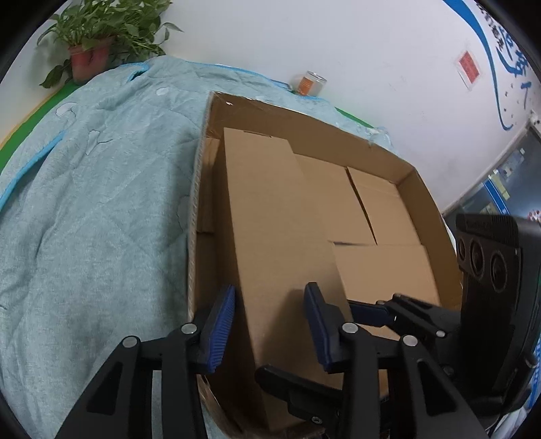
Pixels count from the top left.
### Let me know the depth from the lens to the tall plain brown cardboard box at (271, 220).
roughly 15.6 cm

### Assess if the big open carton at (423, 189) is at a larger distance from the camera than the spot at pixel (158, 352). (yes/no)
yes

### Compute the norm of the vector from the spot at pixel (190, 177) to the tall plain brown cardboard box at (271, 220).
roughly 15.2 cm

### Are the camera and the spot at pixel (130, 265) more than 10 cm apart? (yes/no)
yes

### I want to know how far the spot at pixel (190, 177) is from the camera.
roughly 24.7 cm

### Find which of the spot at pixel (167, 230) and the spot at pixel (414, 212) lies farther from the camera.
the spot at pixel (414, 212)

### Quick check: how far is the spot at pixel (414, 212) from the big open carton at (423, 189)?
roughly 6.0 cm

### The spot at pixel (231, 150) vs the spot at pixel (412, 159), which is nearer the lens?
the spot at pixel (231, 150)

